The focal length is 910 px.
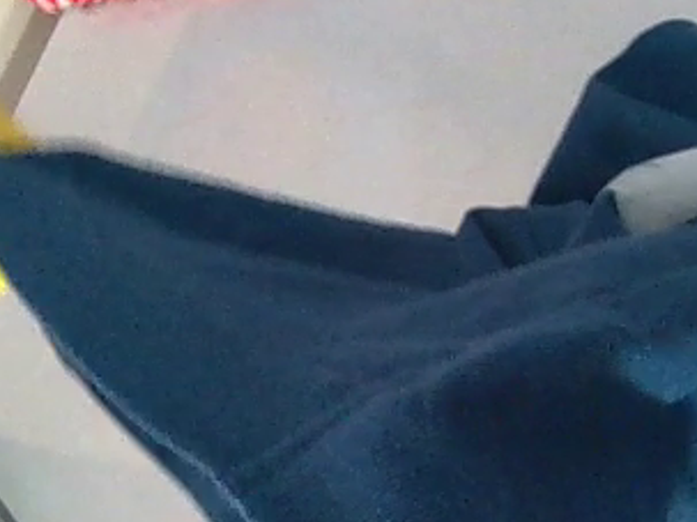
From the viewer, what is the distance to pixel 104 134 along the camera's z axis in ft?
1.936

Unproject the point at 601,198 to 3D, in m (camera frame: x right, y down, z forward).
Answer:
(0.070, -0.017, 0.247)

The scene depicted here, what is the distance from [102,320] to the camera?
0.139 meters

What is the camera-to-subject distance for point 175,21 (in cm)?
57.5

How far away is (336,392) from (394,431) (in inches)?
0.55

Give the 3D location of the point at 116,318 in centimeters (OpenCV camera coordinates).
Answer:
(-3.5, 0.9, 13.9)

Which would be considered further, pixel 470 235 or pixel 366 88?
pixel 366 88

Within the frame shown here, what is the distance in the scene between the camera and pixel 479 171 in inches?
14.71

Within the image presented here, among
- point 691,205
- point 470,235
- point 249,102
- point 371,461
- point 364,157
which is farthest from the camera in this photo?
point 249,102

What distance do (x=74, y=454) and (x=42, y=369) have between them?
7.2 cm

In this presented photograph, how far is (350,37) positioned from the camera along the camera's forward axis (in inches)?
18.02

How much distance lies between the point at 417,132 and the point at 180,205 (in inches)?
9.35

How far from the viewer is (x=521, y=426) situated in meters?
0.116

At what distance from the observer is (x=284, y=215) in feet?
0.628

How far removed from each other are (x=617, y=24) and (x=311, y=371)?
27.4cm

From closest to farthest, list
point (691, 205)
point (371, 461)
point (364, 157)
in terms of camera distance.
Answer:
point (371, 461), point (691, 205), point (364, 157)

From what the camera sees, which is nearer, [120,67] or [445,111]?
[445,111]

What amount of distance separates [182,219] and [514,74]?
0.771ft

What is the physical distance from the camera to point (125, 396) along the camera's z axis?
0.124 m

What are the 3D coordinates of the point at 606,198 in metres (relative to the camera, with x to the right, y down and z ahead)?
(0.070, -0.017, 0.245)

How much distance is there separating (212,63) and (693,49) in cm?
31.3

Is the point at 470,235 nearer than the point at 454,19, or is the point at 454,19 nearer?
the point at 470,235

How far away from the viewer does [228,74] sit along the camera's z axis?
20.41 inches
